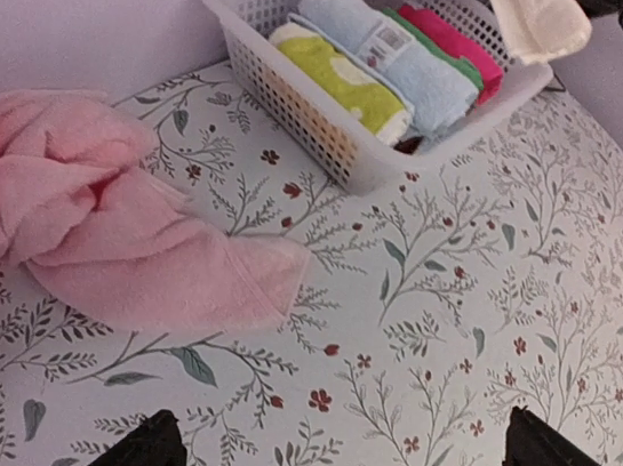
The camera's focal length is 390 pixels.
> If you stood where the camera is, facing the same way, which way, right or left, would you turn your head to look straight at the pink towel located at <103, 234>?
left
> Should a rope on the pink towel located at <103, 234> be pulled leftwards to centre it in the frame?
no
